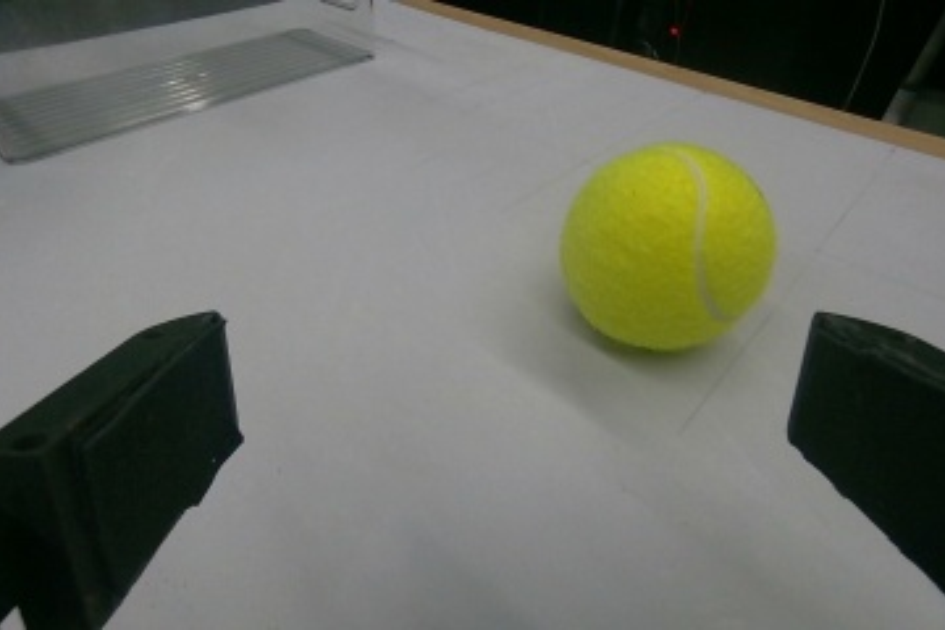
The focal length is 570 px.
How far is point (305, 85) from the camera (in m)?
0.378
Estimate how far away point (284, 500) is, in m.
0.151
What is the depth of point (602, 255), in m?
0.169
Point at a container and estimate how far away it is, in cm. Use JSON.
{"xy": [56, 72], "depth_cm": 28.5}
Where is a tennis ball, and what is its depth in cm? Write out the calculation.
Location: (668, 234)
Endpoints: (590, 322), (742, 170)
Size in the image = sqrt((742 - 590)^2 + (322 - 170)^2) = 215 px
Actual size: about 6.3 cm
Depth = focal length * actual size / size in the image = 570 * 6.3 / 215 = 16.7 cm
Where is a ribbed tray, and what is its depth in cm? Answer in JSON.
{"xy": [40, 122], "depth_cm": 29.2}
